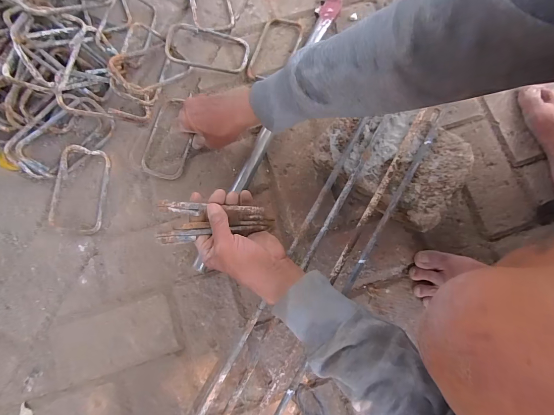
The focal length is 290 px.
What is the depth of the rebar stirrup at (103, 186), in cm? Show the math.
Endpoints: (87, 147), (69, 231)
Real span: about 14.5 cm
Span in pixels = sqrt((87 - 69)^2 + (231 - 147)^2) = 86 px
Depth = focal length * real span / span in pixels = 290 * 14.5 / 86 = 48.9 cm
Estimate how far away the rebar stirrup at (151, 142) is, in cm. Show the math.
Endpoints: (174, 99), (151, 176)
Real span: about 14.3 cm
Span in pixels = sqrt((174 - 151)^2 + (176 - 99)^2) = 80 px
Depth = focal length * real span / span in pixels = 290 * 14.3 / 80 = 51.8 cm
